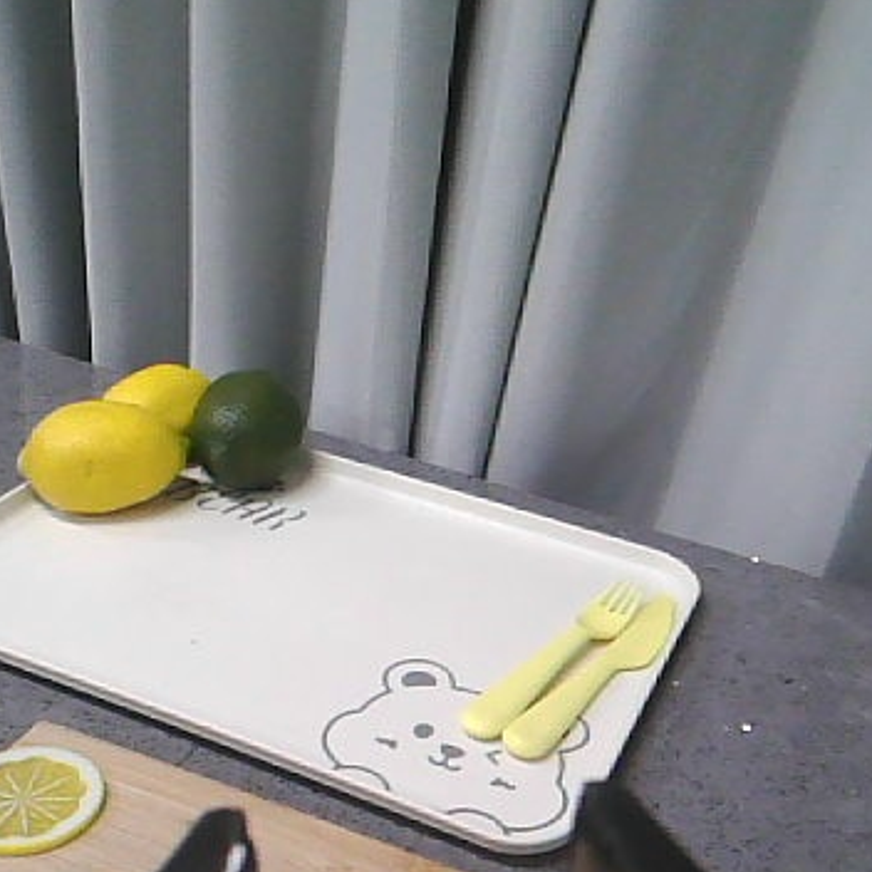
- Hit the lime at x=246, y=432 sideways toward the nearest side edge of the frame. Which way is that, right or left? Return JSON.
- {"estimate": "left"}
- To push the lime off the farther of the photo's left and right edges, which side of it do I poke, left or right? Return JSON.
- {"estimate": "left"}
